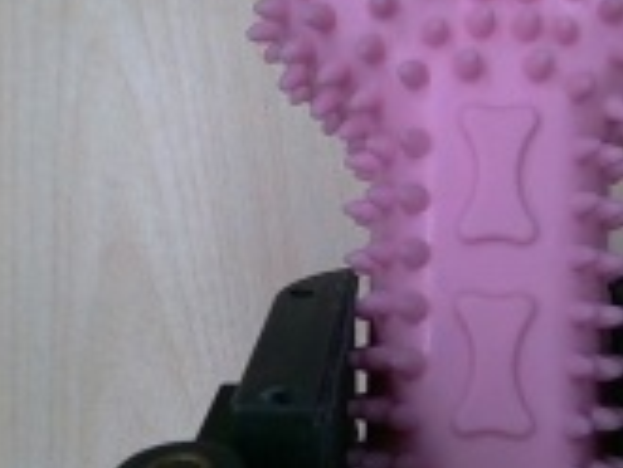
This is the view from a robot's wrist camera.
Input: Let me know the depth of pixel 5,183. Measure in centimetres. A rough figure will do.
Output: about 18 centimeters
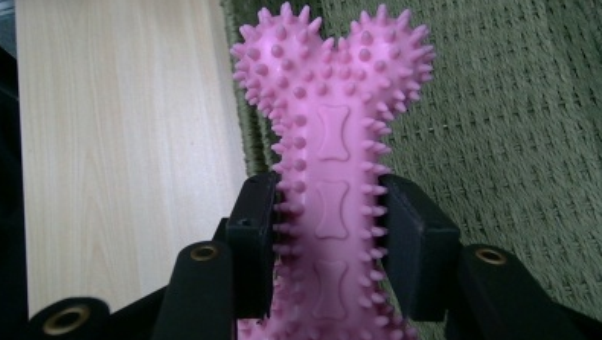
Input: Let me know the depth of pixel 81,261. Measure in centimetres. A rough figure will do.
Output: about 28 centimeters
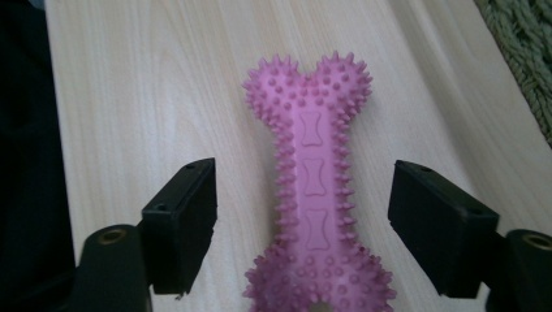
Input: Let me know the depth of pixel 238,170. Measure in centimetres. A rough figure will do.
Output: about 15 centimeters
